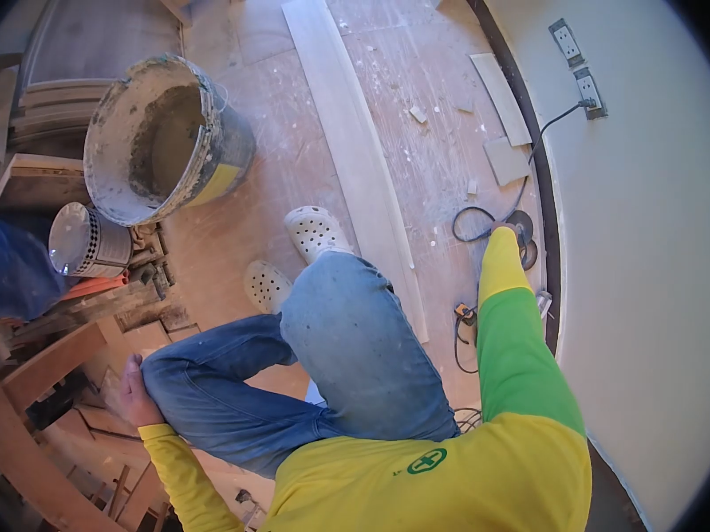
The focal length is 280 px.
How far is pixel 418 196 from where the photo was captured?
2.185ft

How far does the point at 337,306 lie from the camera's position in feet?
0.73

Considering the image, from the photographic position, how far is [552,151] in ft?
1.83

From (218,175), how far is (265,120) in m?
0.25

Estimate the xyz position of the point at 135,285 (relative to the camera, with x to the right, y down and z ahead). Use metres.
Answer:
(-0.622, 0.056, 0.597)

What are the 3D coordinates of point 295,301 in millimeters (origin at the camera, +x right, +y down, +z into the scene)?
(-52, 31, 237)

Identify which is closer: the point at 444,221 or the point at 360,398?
the point at 360,398

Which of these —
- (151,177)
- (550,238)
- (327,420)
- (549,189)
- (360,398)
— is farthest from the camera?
(550,238)

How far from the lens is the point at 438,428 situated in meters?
0.33

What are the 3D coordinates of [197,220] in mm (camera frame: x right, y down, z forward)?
(-429, -127, 657)

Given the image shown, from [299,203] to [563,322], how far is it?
87.5 cm

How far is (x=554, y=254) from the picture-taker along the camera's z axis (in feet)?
2.15

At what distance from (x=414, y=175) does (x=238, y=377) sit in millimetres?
605

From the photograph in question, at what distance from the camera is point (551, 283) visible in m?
0.71

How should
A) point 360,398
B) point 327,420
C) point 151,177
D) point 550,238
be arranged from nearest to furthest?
point 360,398 → point 327,420 → point 151,177 → point 550,238

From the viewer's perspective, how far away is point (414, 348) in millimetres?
273

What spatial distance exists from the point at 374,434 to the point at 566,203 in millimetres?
753

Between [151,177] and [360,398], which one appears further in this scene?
[151,177]

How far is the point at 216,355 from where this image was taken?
1.354 ft

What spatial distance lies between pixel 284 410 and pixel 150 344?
669 mm

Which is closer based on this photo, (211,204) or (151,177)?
(151,177)

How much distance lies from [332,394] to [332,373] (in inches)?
2.03

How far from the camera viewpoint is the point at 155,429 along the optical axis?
27.6cm
